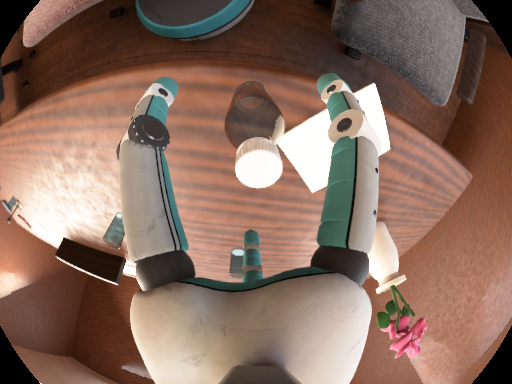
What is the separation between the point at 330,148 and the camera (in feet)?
1.106

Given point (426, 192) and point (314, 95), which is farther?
point (426, 192)

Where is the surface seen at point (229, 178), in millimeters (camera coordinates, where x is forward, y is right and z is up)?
(389, -60, 31)

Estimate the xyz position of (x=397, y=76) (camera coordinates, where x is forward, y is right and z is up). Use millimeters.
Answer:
(772, 1043, 851)

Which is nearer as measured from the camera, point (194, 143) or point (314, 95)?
point (314, 95)

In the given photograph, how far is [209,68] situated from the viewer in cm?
22.8

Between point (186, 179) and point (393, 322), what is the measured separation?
77.3 centimetres

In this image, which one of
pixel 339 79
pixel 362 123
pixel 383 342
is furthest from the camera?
pixel 383 342

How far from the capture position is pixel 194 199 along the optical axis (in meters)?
0.430

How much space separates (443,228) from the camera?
42.35 inches

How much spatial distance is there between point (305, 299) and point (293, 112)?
12.41 inches

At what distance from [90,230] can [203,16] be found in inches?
42.85

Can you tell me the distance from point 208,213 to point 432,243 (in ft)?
7.686

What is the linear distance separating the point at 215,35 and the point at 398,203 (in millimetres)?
1201

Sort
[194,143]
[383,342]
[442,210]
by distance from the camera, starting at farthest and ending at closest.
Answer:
[383,342], [442,210], [194,143]

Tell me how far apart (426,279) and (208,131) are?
8.279ft

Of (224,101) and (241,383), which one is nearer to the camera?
(241,383)

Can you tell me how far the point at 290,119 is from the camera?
30.0cm

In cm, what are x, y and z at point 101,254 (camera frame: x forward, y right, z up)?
(66.7, -88.0, -35.6)

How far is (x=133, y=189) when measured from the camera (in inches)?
1.67

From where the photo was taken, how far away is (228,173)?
0.380m

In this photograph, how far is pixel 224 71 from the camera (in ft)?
0.769

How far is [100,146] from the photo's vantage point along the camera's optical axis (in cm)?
29.5
